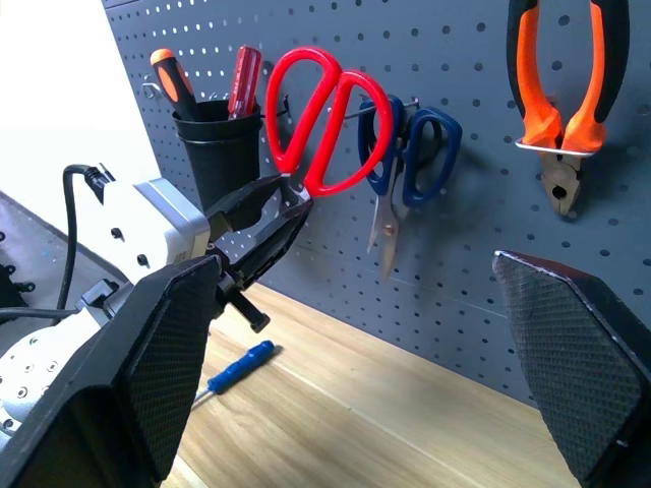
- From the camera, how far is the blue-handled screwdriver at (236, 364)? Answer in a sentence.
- Its depth is about 45.5 cm.
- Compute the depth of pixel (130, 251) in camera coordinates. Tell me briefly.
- Close to 21.2 cm.
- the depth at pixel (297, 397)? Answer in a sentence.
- Its depth is about 42.1 cm.
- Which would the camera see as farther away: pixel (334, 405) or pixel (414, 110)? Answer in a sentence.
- Pixel (334, 405) is the more distant one.
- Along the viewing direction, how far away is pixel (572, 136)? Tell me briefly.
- 24.0 cm from the camera.
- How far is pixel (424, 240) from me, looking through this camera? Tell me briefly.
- Around 38.7 cm.
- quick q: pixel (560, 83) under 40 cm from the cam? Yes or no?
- yes
